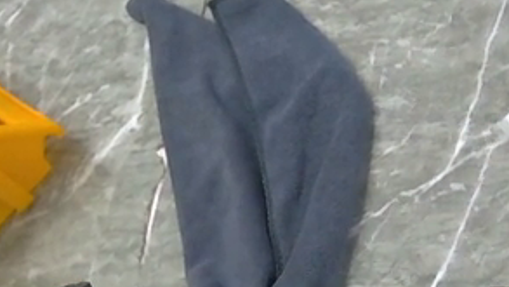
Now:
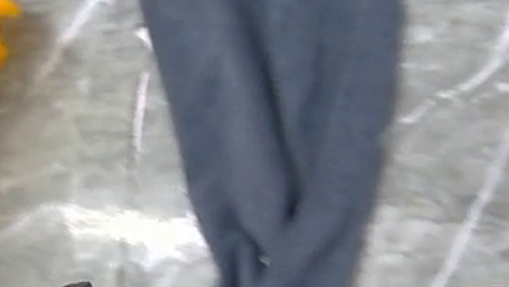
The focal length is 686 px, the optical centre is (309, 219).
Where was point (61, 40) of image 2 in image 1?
[95, 159]
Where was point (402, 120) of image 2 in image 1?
[371, 215]
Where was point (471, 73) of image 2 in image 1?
[429, 176]
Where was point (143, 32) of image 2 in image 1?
[162, 150]
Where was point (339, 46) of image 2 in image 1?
[318, 154]
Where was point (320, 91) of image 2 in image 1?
[301, 190]
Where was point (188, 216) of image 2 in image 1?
out of view
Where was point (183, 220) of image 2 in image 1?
out of view
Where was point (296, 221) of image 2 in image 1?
out of view
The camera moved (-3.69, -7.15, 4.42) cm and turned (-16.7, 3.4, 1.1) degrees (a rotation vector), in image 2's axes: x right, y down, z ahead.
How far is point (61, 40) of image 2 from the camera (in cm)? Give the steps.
Same point in image 1: (95, 159)
Lens distortion: small
Without the rotation = (95, 159) rotated by (16.7, -3.4, -1.1) degrees = (29, -53)
Parallax in y = -53 - 40 = -93 px
Pixels from centre = -53 - 219 = -272 px
Depth = (focal length · move down - pixels from centre · move ahead) / parallax = (686 · (-7.15) - (-272) · 4.42) / (-93) = (-4904.9 - (-1202.24)) / (-93) = -3702.66 / (-93) = 39.8 cm
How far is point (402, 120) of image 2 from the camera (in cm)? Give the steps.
Same point in image 1: (371, 215)
Lens distortion: small
Without the rotation = (371, 215) rotated by (16.7, -3.4, -1.1) degrees = (330, 8)
Parallax in y = 8 - 120 = -112 px
Pixels from centre = 8 - 219 = -211 px
Depth = (focal length · move down - pixels from centre · move ahead) / parallax = (686 · (-7.15) - (-211) · 4.42) / (-112) = (-4904.9 - (-932.62)) / (-112) = -3972.28 / (-112) = 35.5 cm
